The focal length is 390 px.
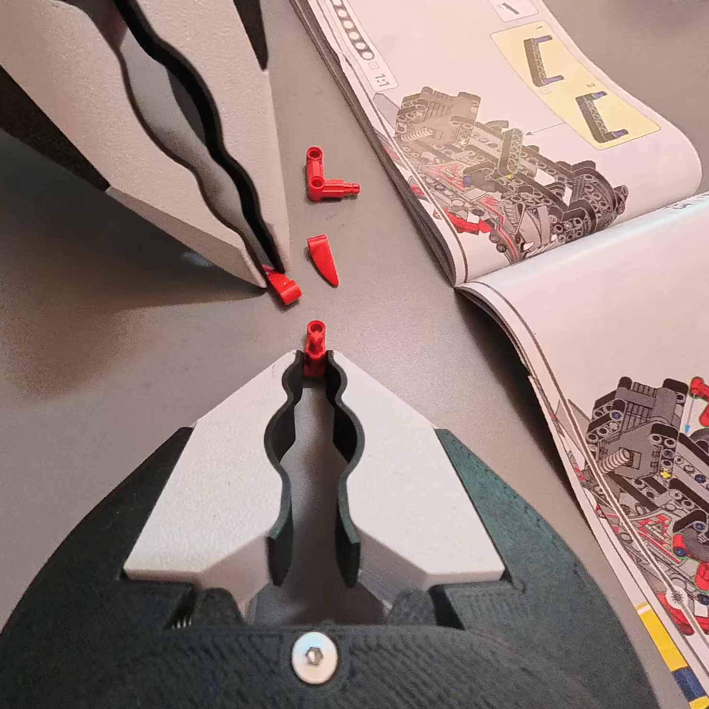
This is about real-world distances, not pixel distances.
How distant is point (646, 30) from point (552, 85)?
7.7cm

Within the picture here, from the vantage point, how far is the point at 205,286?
0.16 metres

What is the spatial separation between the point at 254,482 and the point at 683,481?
164 mm

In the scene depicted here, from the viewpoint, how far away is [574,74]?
225 millimetres

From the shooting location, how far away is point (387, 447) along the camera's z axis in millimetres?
88

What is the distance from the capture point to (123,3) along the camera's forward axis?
10.5cm

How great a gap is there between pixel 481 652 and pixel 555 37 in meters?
0.29

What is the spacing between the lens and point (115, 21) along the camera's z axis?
0.13 meters

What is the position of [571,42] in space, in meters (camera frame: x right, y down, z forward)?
(0.112, -0.162, 0.236)

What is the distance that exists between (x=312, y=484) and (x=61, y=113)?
133mm

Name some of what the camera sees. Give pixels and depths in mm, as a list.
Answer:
- open instruction booklet [551,178]: 190 mm
- red L-shaped connector [317,188]: 176 mm
- loose red wedge [325,260]: 166 mm
- red pin connector [315,340]: 147 mm

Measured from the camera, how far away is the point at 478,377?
0.16 meters

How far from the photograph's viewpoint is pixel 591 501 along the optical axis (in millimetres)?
147

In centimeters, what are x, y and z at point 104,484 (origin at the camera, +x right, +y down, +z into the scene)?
(-9.2, 4.8, 12.7)

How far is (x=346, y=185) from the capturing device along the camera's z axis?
0.595ft
